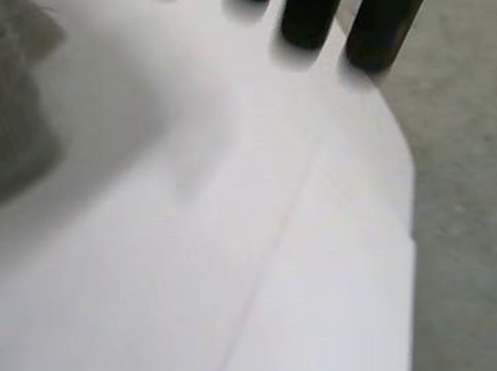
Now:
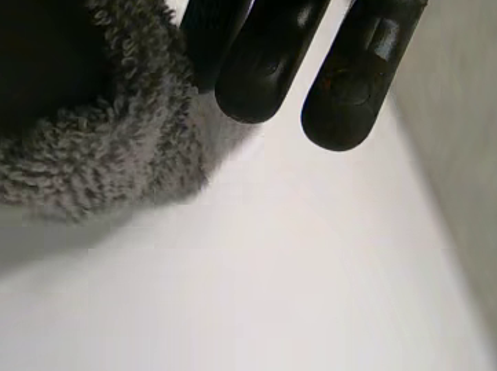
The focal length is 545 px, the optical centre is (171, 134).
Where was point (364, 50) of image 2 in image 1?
moved
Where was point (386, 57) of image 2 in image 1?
moved
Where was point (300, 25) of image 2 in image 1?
moved
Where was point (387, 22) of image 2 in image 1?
moved
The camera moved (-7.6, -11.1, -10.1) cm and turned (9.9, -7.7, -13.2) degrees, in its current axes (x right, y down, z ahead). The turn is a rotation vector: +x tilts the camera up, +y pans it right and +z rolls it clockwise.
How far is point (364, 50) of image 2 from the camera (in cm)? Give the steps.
Match in image 1: it moved, so can't triangulate
Estimated depth ≈ 12.0 cm
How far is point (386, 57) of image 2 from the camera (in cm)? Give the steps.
Match in image 1: it moved, so can't triangulate
Estimated depth ≈ 12.0 cm
